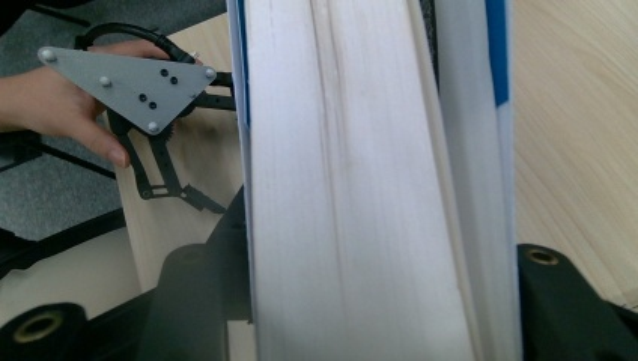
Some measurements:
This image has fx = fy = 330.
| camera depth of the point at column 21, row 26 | 1335 mm |
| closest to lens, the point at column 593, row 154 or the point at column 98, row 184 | the point at column 593, row 154 |
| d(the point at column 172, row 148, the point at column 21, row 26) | 1572 mm |
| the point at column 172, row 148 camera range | 342 mm |
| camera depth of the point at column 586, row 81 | 324 mm |
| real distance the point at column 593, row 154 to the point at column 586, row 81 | 79 mm |
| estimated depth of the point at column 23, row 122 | 256 mm |
